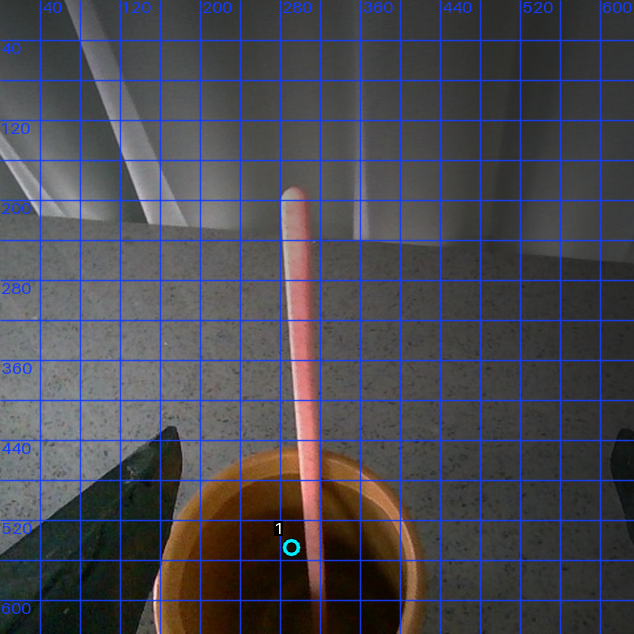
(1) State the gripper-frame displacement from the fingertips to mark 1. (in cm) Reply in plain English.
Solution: 2.9 cm left, 11.7 cm down and 6.4 cm forward from the fingertips.
